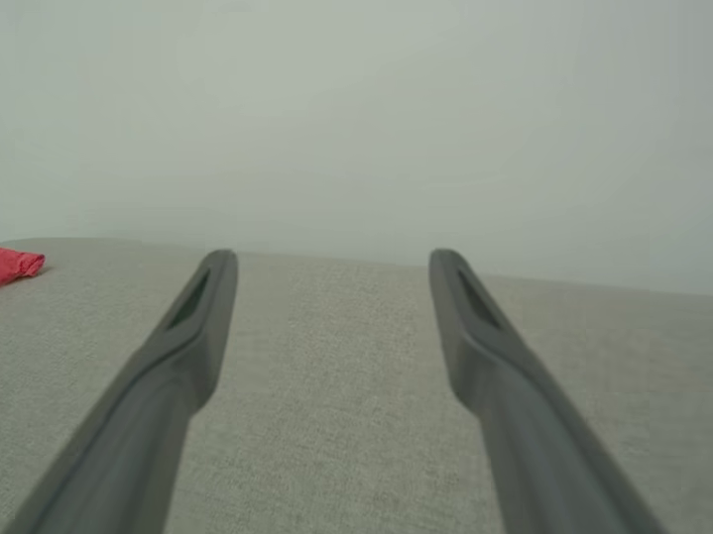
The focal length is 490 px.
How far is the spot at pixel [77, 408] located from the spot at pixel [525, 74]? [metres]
~0.526 metres
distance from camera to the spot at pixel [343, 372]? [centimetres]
~32.5 centimetres
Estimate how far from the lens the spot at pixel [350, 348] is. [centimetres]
~34.8 centimetres
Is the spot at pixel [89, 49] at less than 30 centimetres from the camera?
nope
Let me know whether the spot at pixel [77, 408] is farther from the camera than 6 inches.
yep
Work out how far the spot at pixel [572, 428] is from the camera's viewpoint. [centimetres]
~6.9 centimetres
